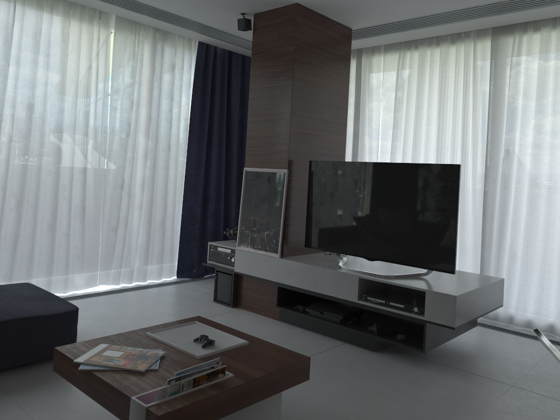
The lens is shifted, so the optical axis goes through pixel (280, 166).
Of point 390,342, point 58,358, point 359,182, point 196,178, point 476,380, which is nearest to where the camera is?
point 58,358

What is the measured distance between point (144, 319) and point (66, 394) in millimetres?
1265

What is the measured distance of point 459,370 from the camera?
9.91 ft

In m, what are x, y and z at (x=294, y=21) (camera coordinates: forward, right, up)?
(3.89, 0.12, 1.18)

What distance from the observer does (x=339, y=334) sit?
136 inches

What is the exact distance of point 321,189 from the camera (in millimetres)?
3812

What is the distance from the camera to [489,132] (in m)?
4.26

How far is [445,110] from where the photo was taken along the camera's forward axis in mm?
4575

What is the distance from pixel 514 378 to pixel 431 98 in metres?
2.61

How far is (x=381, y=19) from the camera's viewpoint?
4.19 metres

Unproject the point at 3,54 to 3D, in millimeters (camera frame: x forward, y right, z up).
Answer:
(3800, -2179, 885)

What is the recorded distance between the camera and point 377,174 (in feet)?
11.4

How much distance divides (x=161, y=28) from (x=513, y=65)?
10.8ft

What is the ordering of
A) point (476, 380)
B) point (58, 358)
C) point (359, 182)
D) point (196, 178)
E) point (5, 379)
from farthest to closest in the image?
point (196, 178), point (359, 182), point (476, 380), point (5, 379), point (58, 358)

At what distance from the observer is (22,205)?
155 inches

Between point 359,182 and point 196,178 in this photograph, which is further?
point 196,178

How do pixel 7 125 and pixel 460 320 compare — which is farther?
pixel 7 125

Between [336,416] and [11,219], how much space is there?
3.03 meters

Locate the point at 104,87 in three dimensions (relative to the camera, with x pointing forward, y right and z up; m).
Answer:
(4.46, -1.62, 0.73)

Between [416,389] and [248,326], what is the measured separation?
54.2 inches

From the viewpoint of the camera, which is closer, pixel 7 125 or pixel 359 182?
pixel 359 182

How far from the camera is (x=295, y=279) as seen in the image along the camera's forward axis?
3677 mm

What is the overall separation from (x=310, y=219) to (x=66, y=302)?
184 centimetres
